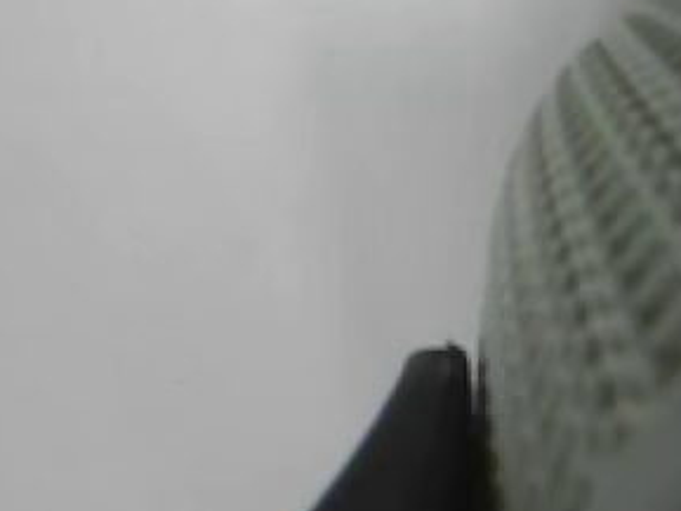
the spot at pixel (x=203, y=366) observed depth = 25.2 centimetres
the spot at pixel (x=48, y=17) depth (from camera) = 23.4 centimetres
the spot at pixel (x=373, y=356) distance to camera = 24.2 centimetres
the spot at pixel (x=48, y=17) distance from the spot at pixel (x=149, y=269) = 5.5 centimetres
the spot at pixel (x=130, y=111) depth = 23.7 centimetres
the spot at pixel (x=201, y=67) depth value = 23.0 centimetres
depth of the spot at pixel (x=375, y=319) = 23.9 centimetres
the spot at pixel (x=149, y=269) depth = 24.8 centimetres
